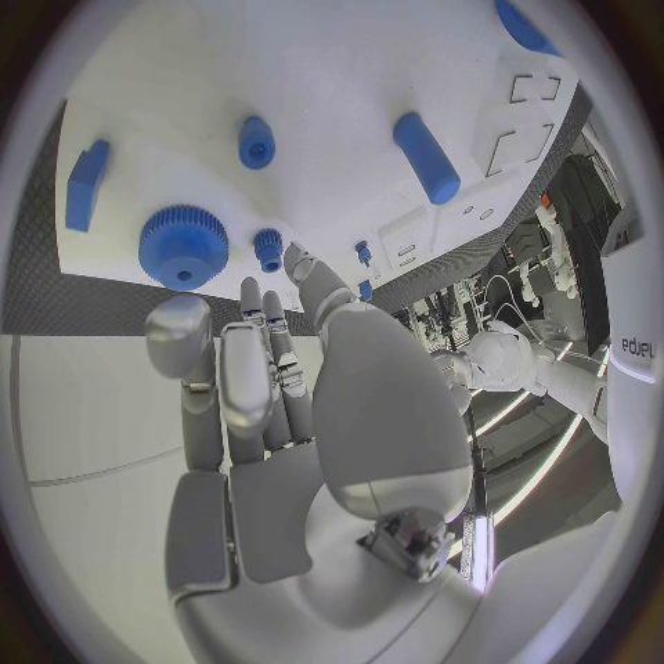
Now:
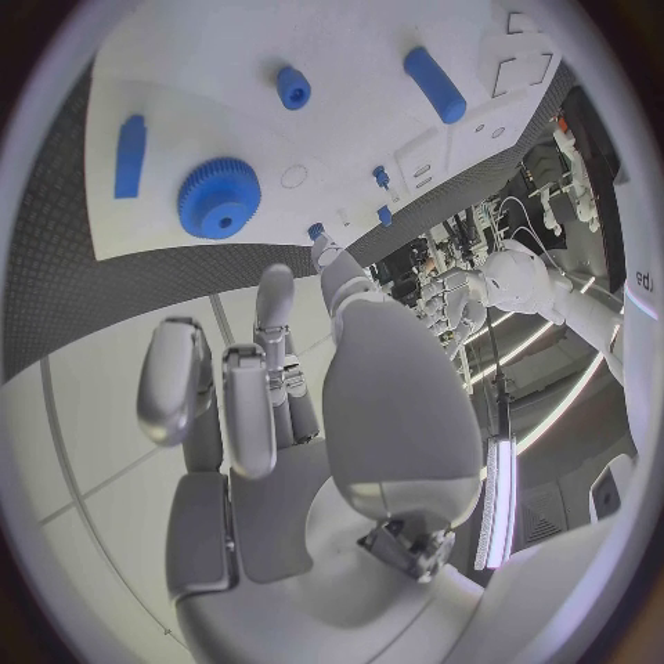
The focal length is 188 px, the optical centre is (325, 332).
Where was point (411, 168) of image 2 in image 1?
[395, 246]
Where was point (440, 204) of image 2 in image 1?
[423, 281]
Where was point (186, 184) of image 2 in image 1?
[147, 226]
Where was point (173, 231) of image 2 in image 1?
[134, 269]
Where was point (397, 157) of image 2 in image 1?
[381, 233]
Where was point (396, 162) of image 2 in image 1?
[379, 239]
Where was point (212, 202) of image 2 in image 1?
[168, 254]
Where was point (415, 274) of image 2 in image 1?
hidden
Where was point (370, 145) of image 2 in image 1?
[351, 218]
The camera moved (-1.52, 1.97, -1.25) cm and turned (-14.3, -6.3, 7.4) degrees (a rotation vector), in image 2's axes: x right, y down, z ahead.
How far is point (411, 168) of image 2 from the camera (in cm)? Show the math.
Same point in image 1: (395, 246)
Lens distortion: too large to triangulate
Estimated depth ≈ 18.3 cm
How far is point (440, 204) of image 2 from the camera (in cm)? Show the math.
Same point in image 1: (423, 281)
Lens distortion: too large to triangulate
Estimated depth ≈ 36.9 cm
